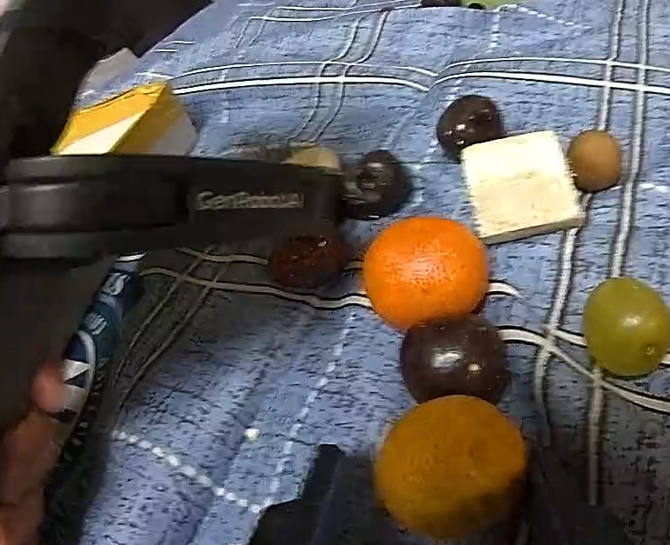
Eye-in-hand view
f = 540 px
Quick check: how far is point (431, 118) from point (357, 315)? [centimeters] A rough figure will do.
11 centimeters
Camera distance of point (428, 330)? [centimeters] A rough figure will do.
13 centimeters
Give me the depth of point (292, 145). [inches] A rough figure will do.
10 inches
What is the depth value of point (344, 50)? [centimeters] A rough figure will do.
31 centimeters
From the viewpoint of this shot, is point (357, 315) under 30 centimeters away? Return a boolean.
True
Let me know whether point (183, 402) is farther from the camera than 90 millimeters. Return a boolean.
True
